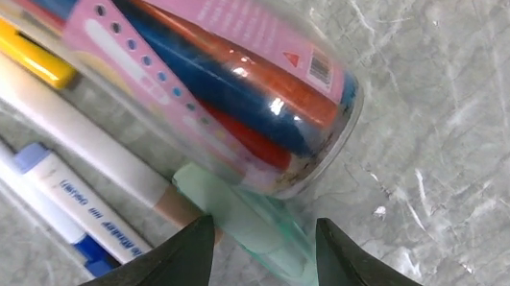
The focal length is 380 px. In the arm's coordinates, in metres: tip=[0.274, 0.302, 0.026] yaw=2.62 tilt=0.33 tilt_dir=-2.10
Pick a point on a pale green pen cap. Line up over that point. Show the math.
Pale green pen cap: pixel (250, 224)
Where the gripper would land: (262, 222)
Error right in the picture ≈ -0.005 m
Error up in the picture ≈ -0.001 m
Picture right, in the arm's axes = (cos(yaw), sin(yaw)) = (cos(2.62), sin(2.62)) = (-0.867, 0.498)
Picture up, in the arm's axes = (-sin(yaw), cos(yaw)) = (-0.498, -0.867)
Move = error right × picture right + error up × picture up = -0.005 × (-0.867, 0.498) + (-0.001) × (-0.498, -0.867) = (0.005, -0.002) m
New position = tip + move = (0.274, 0.302) + (0.005, -0.002) = (0.279, 0.300) m
Length of the move = √(0.005² + (-0.002)²) = 0.005 m
Lined up already (within 0.02 m)? 0.005 < 0.02, so yes
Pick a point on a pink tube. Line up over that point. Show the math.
Pink tube: pixel (221, 65)
Where the gripper would land: (262, 222)
Error right in the picture ≈ -0.006 m
Error up in the picture ≈ 0.071 m
Picture right, in the arm's axes = (cos(yaw), sin(yaw)) = (cos(2.62), sin(2.62)) = (-0.867, 0.498)
Picture up, in the arm's axes = (-sin(yaw), cos(yaw)) = (-0.498, -0.867)
Move = error right × picture right + error up × picture up = -0.006 × (-0.867, 0.498) + 0.071 × (-0.498, -0.867) = (-0.030, -0.065) m
New position = tip + move = (0.274, 0.302) + (-0.030, -0.065) = (0.244, 0.237) m
Length of the move = √((-0.030)² + (-0.065)²) = 0.072 m
Lined up already (within 0.02 m)? 0.072 ≥ 0.02, so no
